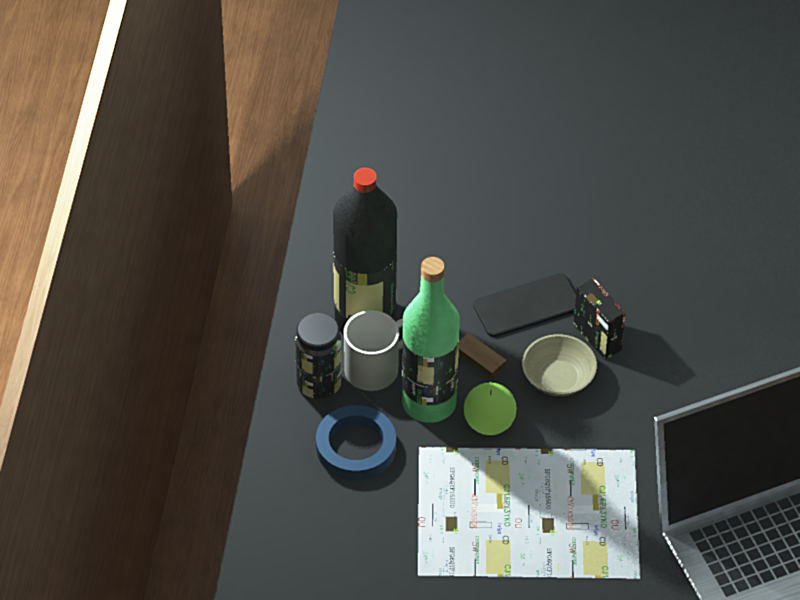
the spot at pixel (666, 380) range from camera ... 14.3 feet.
distance from camera to the mug located at (371, 350) ... 14.4 feet.
direct distance the block located at (481, 356)–the mug located at (371, 350) ... 0.5 feet.
lens-to-spot at pixel (438, 468) distance ... 14.0 feet.
range the phone located at (526, 305) to the spot at pixel (452, 450) ... 0.9 feet.
line length the spot at pixel (474, 366) to the spot at pixel (666, 380) ... 0.9 feet.
